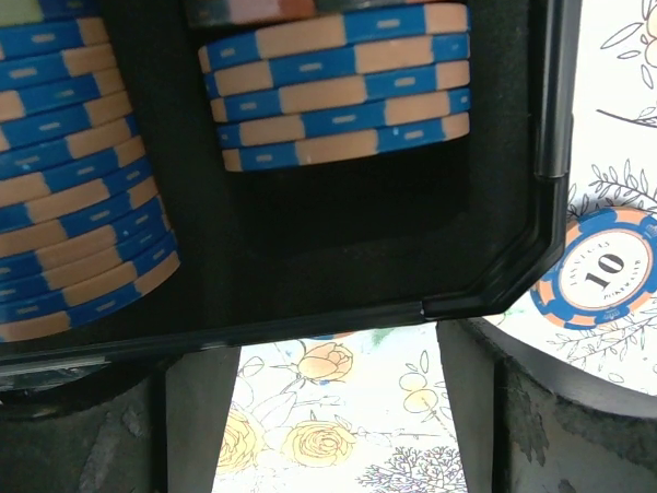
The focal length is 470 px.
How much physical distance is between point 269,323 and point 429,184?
0.128 feet

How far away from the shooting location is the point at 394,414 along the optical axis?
173mm

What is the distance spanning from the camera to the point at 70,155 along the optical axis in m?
0.064

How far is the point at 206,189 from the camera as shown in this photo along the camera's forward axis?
0.078m

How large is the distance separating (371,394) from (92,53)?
0.139 meters

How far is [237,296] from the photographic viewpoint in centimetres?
8.7

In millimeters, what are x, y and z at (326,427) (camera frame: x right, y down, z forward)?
(-1, 68, 175)

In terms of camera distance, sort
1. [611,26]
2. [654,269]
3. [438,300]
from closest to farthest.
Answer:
1. [438,300]
2. [611,26]
3. [654,269]

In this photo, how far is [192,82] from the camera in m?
0.070

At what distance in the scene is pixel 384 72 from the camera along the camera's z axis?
0.184 ft

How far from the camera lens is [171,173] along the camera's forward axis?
7.6cm

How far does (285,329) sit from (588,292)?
0.339 feet

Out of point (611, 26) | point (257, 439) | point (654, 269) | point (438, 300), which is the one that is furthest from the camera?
point (257, 439)

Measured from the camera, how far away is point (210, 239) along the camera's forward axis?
82 mm

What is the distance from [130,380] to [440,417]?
0.407ft

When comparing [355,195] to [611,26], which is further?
[611,26]

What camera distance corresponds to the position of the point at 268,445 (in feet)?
0.588

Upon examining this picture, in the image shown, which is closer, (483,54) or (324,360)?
(483,54)

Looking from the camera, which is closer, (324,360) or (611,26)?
(611,26)

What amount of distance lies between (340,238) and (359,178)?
0.037 ft

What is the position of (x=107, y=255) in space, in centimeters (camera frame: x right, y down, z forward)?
(-3.2, 0.1, 7.0)

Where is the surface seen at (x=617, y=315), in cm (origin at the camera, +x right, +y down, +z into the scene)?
(9.2, 2.2, 14.7)

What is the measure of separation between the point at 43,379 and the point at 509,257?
0.324 feet
